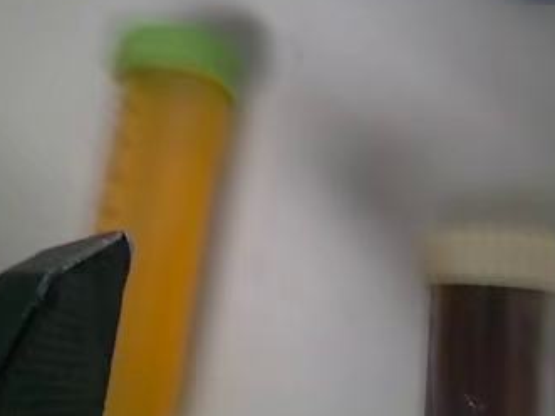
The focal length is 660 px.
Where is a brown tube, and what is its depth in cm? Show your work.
Position in the image: (492, 275)
Endpoints: (426, 410), (547, 414)
Size in the image = sqrt((547 - 426)^2 + (414 - 410)^2) = 121 px
Physical size ≈ 2.7 cm
Depth = focal length * physical size / size in the image = 660 * 2.7 / 121 = 14.7 cm
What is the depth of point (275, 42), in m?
0.19
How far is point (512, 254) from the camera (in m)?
0.15
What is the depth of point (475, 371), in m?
0.15
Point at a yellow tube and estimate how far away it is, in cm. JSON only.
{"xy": [178, 74], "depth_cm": 16.9}
